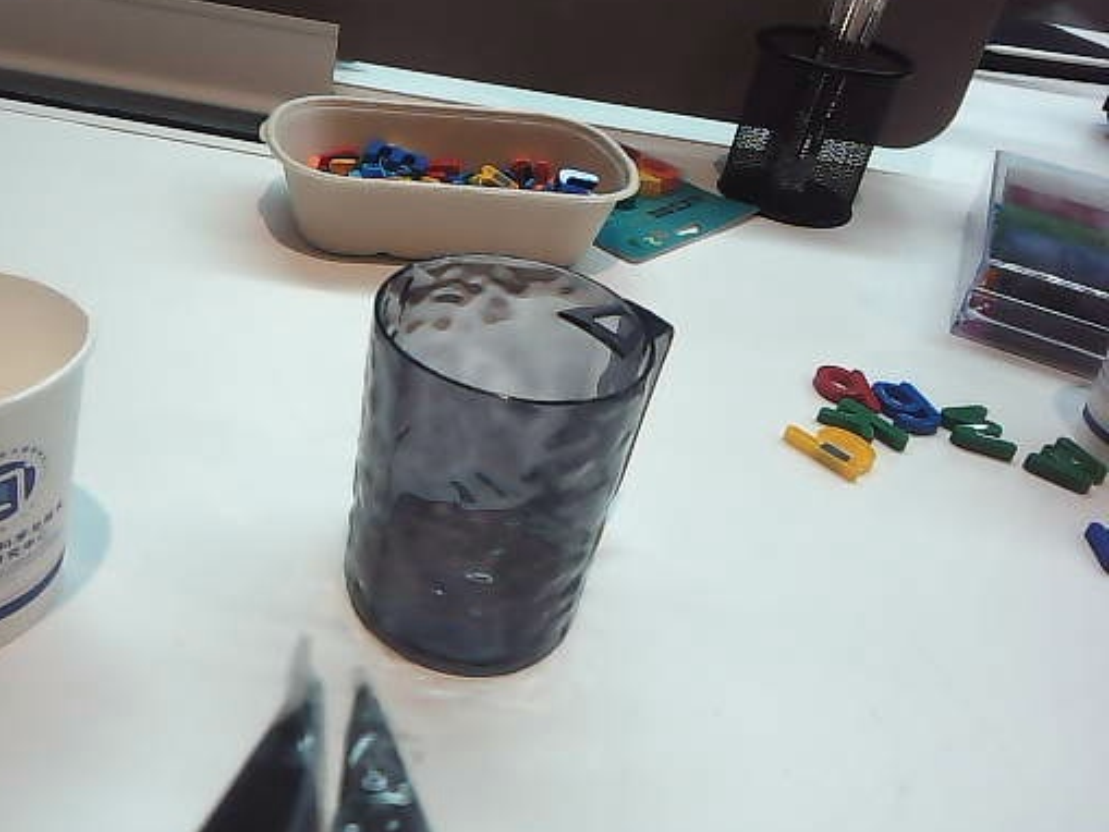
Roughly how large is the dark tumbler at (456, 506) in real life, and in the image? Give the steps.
True size ≈ 12.0 cm
Opposite edges: (403, 655), (542, 265)
Apparent size = √((542 − 403)² + (655 − 265)²) = 414 px
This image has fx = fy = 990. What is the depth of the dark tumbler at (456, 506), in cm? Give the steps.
Distance = focal length × true size / apparent size = 990 × 12.0 / 414 = 28.7 cm
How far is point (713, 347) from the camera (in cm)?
45.9
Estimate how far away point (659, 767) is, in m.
0.262
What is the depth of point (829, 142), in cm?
58.8
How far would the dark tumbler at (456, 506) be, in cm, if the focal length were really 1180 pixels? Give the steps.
Distance = focal length × true size / apparent size = 1180 × 12.0 / 414 = 34.2 cm
